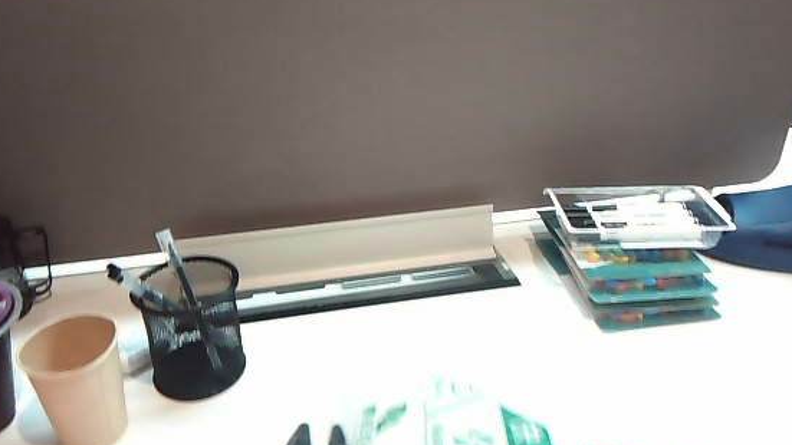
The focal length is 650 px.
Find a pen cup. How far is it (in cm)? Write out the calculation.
Location: (194, 340)
Edges: (148, 340), (237, 316)
Size in the image = √((237 - 148)² + (340 - 316)²) = 92 px
True size ≈ 7.7 cm
Distance = focal length × true size / size in the image = 650 × 7.7 / 92 = 54.4 cm
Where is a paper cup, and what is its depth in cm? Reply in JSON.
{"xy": [84, 398], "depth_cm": 49.5}
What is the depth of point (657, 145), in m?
0.827
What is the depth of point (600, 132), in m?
0.801
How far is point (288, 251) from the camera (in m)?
0.749
